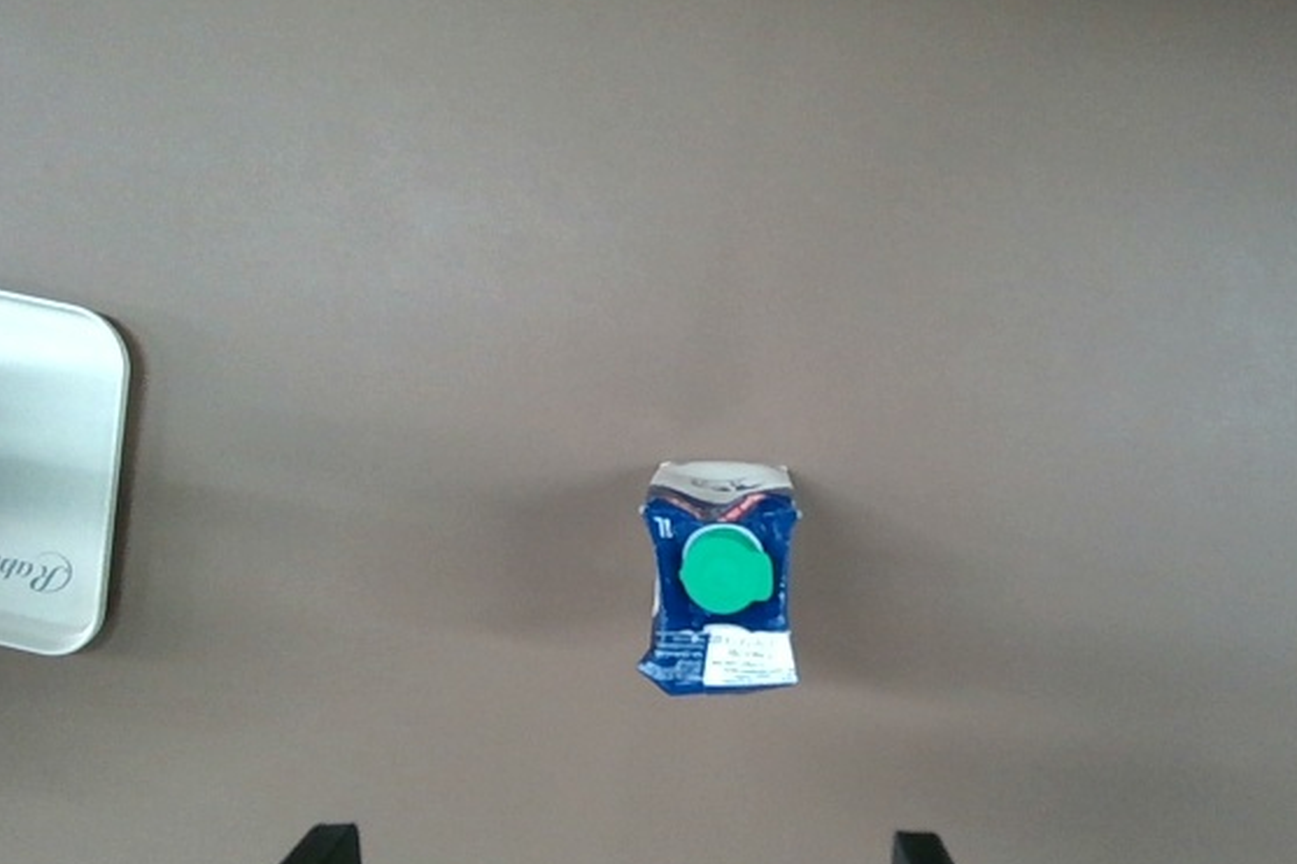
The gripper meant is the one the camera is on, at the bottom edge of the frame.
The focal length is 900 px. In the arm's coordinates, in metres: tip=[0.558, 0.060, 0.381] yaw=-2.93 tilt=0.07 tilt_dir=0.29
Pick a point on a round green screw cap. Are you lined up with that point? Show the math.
Round green screw cap: pixel (727, 569)
Spot straight below the gripper: (696, 621)
Gap right in the picture ≈ 0.012 m
Gap up in the picture ≈ 0.021 m
Picture right, in the arm's axes = (cos(yaw), sin(yaw)) = (cos(-2.93), sin(-2.93)) = (-0.978, -0.210)
Picture up, in the arm's axes = (-sin(yaw), cos(yaw)) = (0.210, -0.978)
Move = gap right · picture right + gap up · picture up = 0.012 · (-0.978, -0.210) + 0.021 · (0.210, -0.978) = (-0.007, -0.023) m
New position = tip + move = (0.558, 0.060) + (-0.007, -0.023) = (0.551, 0.037) m
Length of the move = √((-0.007)² + (-0.023)²) = 0.024 m
Lined up (within 0.02 m)? 0.024 ≥ 0.02, so no
